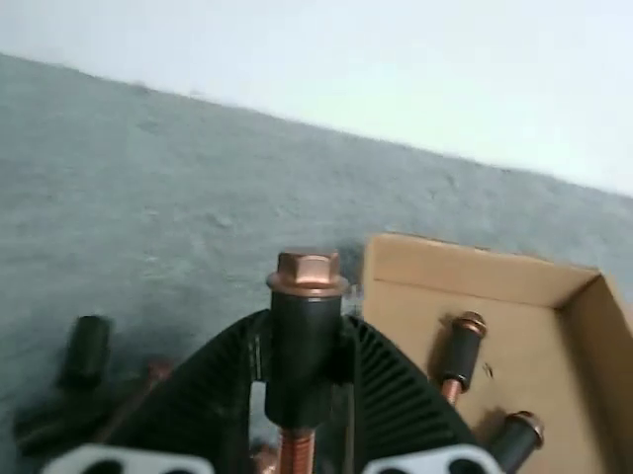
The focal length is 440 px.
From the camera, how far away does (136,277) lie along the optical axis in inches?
10.82

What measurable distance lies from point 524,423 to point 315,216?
0.628 feet

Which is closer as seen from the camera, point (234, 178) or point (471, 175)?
point (234, 178)

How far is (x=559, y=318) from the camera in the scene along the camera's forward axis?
0.972 feet

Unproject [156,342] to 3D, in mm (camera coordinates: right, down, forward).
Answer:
(-94, 58, 246)

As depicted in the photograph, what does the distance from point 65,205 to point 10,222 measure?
0.03 metres

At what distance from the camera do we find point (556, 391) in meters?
0.26

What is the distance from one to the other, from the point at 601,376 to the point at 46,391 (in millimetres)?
294

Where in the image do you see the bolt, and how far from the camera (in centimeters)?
[308, 270], 10.7 centimeters

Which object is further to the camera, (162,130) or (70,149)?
(162,130)

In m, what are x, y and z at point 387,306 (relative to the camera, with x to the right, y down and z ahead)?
(0.037, 0.044, 0.284)

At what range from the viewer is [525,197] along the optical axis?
397 millimetres

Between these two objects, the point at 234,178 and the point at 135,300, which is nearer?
the point at 135,300

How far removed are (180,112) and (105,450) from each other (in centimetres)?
39.5

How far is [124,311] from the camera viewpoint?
10.11 inches

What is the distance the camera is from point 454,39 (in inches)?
14.38

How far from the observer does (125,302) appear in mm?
261

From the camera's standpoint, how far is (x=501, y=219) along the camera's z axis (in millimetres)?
369
